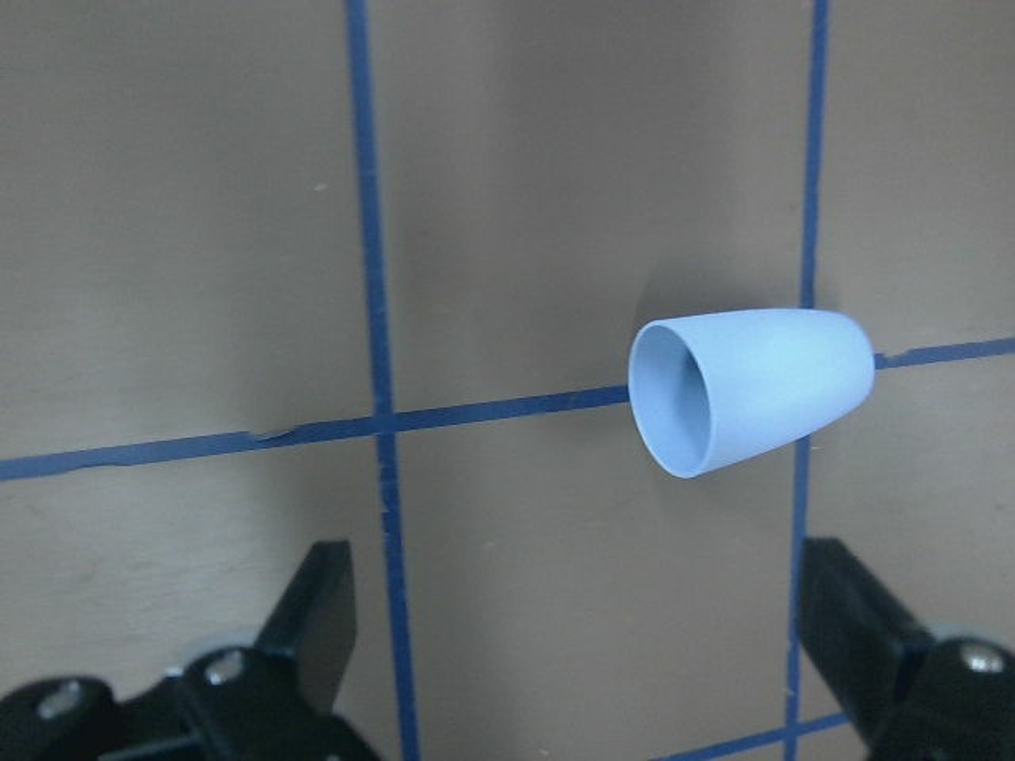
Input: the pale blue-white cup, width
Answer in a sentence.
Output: It's about 7.0 cm across.
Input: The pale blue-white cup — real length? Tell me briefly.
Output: Roughly 12.0 cm.
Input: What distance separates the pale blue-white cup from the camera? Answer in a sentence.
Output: The depth is 33.0 cm.
